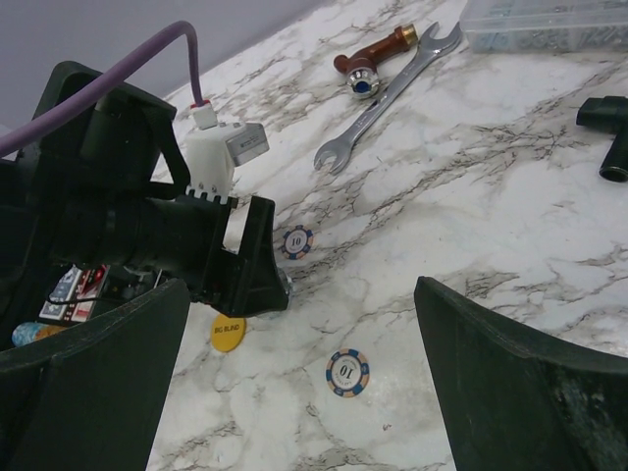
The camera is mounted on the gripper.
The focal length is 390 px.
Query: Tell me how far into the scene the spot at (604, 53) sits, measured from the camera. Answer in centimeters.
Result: About 33.2 centimeters.
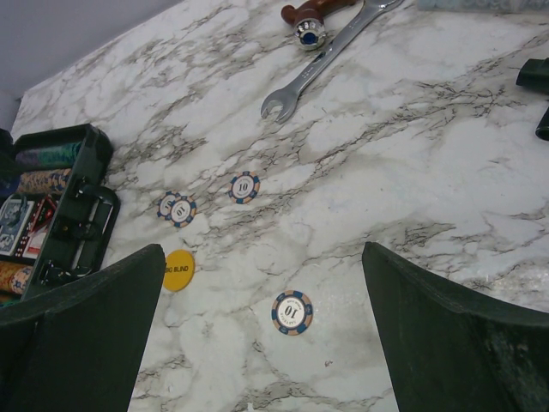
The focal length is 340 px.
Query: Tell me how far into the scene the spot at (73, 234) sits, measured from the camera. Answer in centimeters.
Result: About 46.0 centimeters.
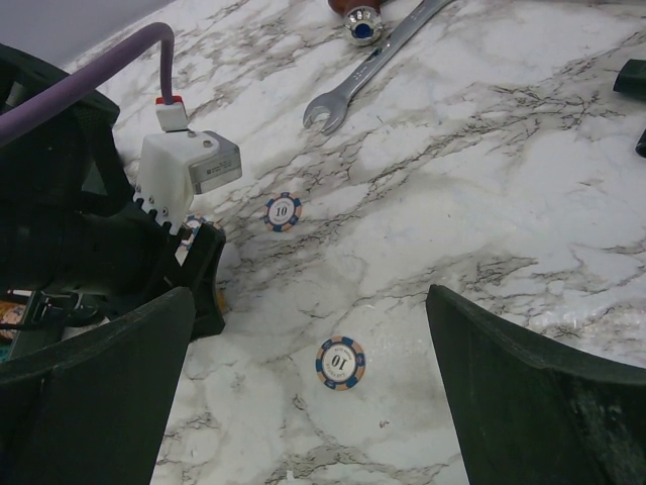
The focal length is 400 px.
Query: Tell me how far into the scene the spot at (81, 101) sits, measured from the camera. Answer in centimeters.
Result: About 19.2 centimeters.
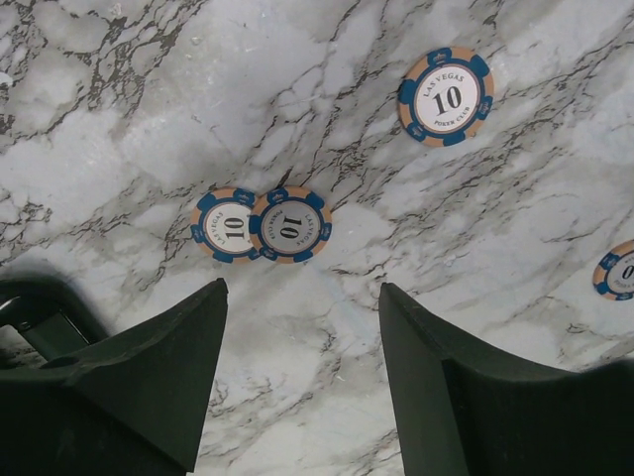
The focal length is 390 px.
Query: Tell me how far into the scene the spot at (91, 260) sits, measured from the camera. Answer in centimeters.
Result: About 19.3 centimeters.
